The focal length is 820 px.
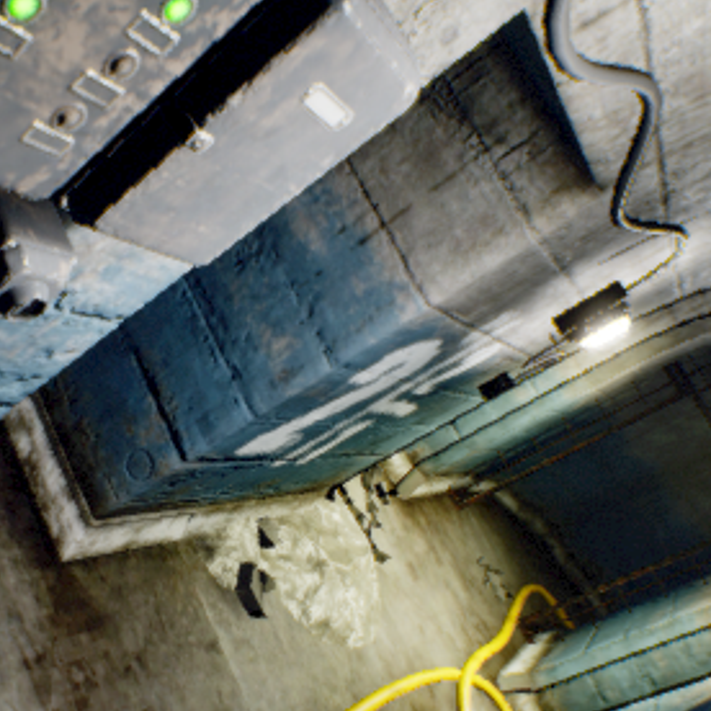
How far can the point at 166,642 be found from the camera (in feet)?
10.2

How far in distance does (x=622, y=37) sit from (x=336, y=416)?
6.21 feet

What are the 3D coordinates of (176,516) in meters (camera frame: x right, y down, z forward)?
(-0.78, 0.70, 3.43)

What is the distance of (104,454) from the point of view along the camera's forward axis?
2.90 metres

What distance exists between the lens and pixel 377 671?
4.60 metres

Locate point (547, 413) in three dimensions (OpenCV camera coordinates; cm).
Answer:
(141, 49, 661)

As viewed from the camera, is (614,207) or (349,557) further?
(349,557)

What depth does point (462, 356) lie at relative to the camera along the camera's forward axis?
3375 mm

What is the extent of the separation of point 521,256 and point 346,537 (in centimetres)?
274

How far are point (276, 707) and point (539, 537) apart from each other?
718 centimetres

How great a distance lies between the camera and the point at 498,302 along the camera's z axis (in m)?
2.89

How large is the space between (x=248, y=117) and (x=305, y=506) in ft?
13.0

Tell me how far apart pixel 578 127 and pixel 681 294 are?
2.64 m

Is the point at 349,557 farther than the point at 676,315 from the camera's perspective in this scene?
No

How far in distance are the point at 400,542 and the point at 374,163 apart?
3958 mm

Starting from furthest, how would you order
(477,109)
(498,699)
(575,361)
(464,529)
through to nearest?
(464,529) > (575,361) > (498,699) > (477,109)

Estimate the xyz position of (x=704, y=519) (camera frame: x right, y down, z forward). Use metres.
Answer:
(3.92, 1.97, 10.09)

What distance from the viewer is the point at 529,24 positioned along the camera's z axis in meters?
1.47

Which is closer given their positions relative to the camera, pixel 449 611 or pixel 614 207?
pixel 614 207

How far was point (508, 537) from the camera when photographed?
8957 millimetres

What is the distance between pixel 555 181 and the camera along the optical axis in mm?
2444

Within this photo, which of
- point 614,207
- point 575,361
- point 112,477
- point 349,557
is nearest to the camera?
point 614,207

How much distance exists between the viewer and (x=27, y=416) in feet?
9.83
